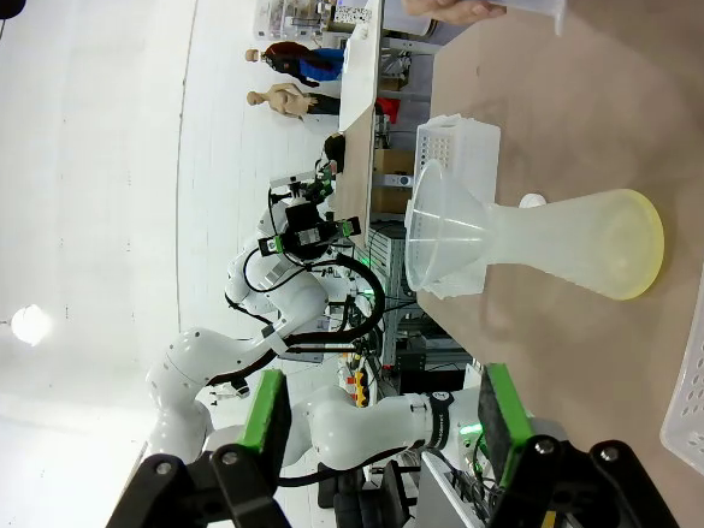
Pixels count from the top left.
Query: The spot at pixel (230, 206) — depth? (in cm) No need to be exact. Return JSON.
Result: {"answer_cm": 367}
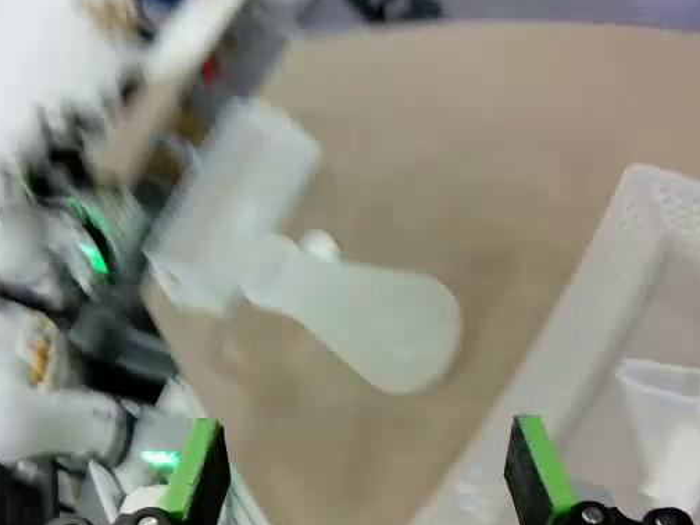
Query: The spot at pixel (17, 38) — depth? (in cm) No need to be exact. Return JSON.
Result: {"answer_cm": 220}
